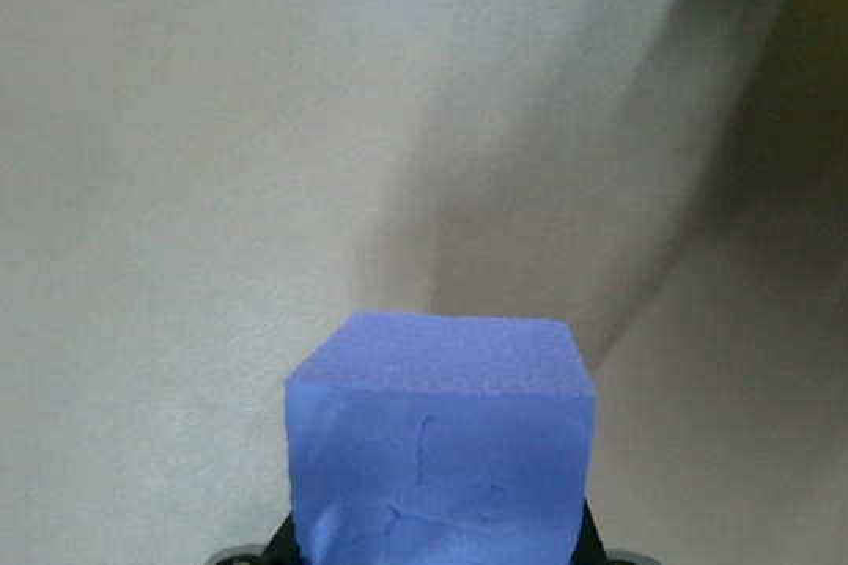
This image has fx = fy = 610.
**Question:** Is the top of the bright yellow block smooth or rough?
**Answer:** The block is bluish-purple, not yellow; its top looks slightly rough.

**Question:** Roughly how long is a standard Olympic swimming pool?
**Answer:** A standard Olympic swimming pool is 50 metres long.

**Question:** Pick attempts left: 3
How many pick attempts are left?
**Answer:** 3 attempts

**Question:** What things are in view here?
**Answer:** There is a bluish-purple block, some dark gripper parts beside it, and a plain pale grey surface with shadows.

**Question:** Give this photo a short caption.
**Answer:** Bluish-purple block against a pale surface

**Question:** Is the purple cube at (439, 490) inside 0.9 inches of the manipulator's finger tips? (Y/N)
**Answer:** N

